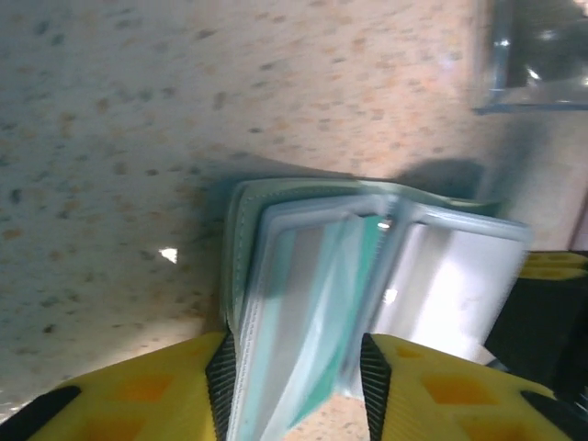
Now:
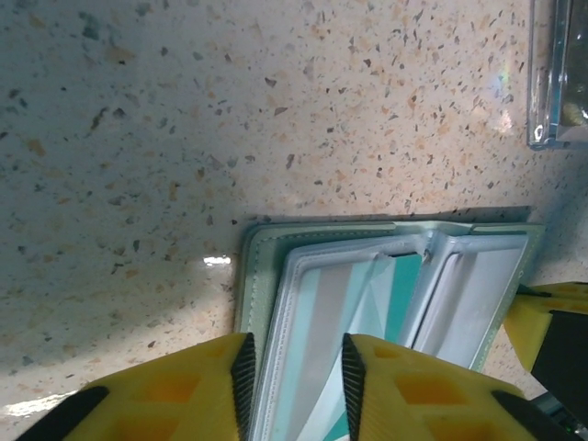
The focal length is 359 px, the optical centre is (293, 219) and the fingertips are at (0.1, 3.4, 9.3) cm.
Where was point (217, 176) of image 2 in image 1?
[126, 112]
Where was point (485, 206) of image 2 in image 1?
[433, 171]
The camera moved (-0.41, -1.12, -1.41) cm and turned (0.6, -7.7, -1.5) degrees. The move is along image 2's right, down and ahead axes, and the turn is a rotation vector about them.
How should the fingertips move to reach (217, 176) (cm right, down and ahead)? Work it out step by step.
In image 1: (126, 112)
Lens distortion: small
With the camera's turn undone = (126, 112) rotated by (-0.6, 7.7, 1.5) degrees = (185, 118)
Parallax in y = 118 - 176 = -58 px
Pixels from centre = 118 - 219 = -101 px
Depth = (focal length * move down - pixels from centre * move ahead) / parallax = (359 * (-1.12) - (-101) * (-1.41)) / (-58) = (-402.08 - 142.41) / (-58) = -544.49 / (-58) = 9.4 cm
Right of the camera = (x - centre x) * depth / focal length = (217 - 293) * 9.4 / 359 = -2.0 cm
Down from the camera = (y - centre y) * depth / focal length = (176 - 219) * 9.4 / 359 = -1.1 cm
From the fingertips = (right, down, depth) - fingertips = (-2.0, -1.1, 9.4) - (0.1, 3.4, 9.3) = (-2.1, -4.5, 0.1) cm
Between the fingers? no
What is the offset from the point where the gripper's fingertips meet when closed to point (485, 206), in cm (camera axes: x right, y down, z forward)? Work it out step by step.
In image 1: (433, 171)
Lens distortion: small
With the camera's turn undone = (433, 171) rotated by (-0.6, 7.7, 1.5) degrees = (493, 176)
Parallax in y = 176 - 206 = -30 px
Pixels from centre = 176 - 219 = -43 px
Depth = (focal length * move down - pixels from centre * move ahead) / parallax = (359 * (-1.12) - (-43) * (-1.41)) / (-30) = (-402.08 - 60.63) / (-30) = -462.71 / (-30) = 15.4 cm
Right of the camera = (x - centre x) * depth / focal length = (485 - 293) * 15.4 / 359 = 8.2 cm
Down from the camera = (y - centre y) * depth / focal length = (206 - 219) * 15.4 / 359 = -0.6 cm
From the fingertips = (right, down, depth) - fingertips = (8.2, -0.6, 15.4) - (0.1, 3.4, 9.3) = (8.1, -4.0, 6.1) cm
Between the fingers? no
